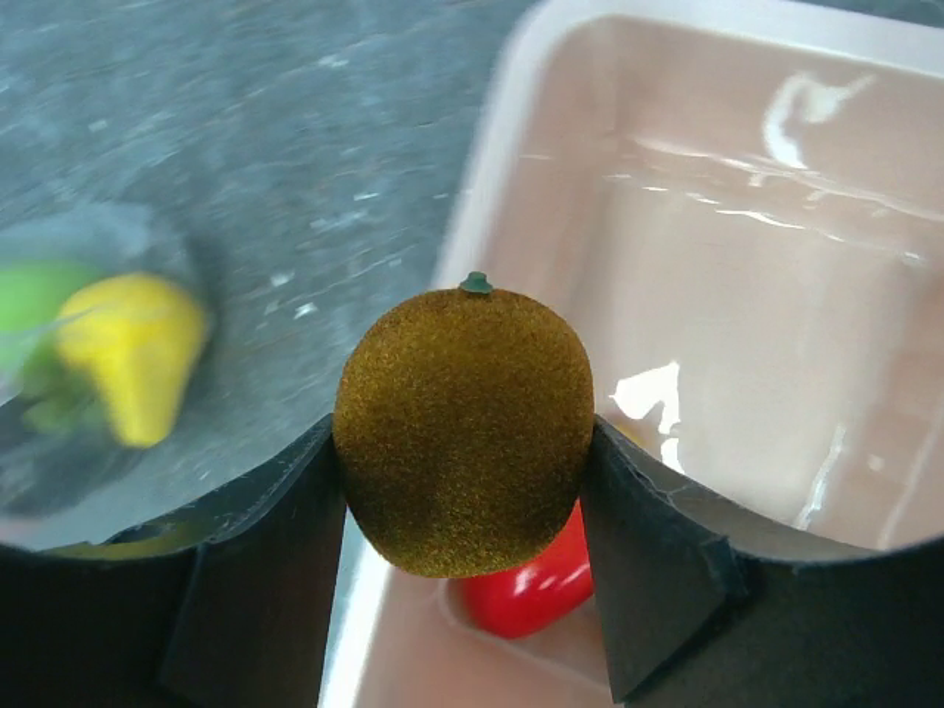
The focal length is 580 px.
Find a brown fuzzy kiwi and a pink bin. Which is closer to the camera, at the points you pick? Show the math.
Brown fuzzy kiwi: at (466, 421), depth ≈ 11.5 cm
Pink bin: at (738, 295), depth ≈ 29.2 cm
Depths: 11.5 < 29.2
Closer: brown fuzzy kiwi
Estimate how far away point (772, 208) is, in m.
0.283
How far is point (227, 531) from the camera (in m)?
0.075
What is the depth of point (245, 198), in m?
0.346
